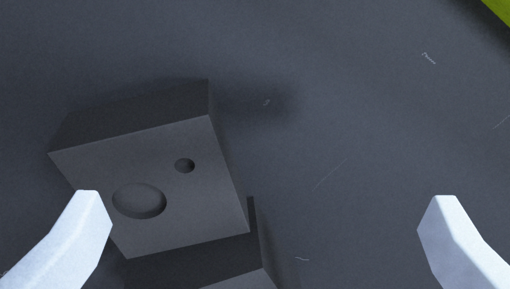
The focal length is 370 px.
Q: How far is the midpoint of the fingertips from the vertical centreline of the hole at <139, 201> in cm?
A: 5.1
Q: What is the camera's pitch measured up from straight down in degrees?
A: 38
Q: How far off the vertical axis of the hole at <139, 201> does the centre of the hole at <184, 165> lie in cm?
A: 2.7
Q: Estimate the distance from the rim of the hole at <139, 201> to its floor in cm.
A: 0.4
